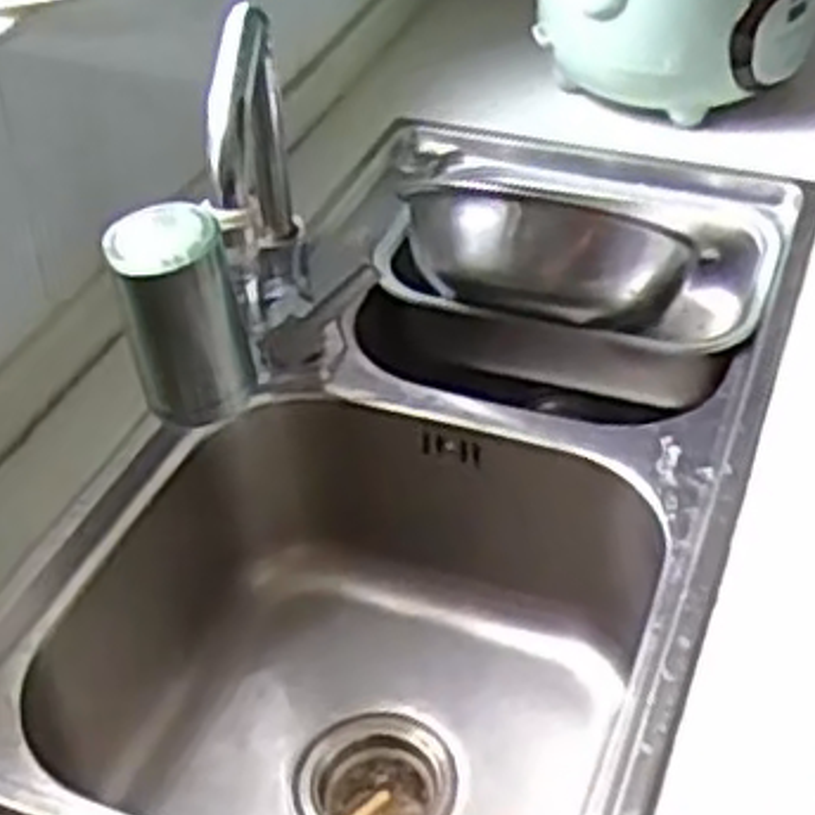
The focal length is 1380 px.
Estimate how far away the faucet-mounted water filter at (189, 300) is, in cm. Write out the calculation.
Opposite edges: (153, 205), (216, 423)
Physical span ~ 11.9 cm
Apparent span = sqrt((216 - 153)**2 + (423 - 205)**2) = 227 px
Depth = focal length * physical span / apparent span = 1380 * 11.9 / 227 = 72.3 cm
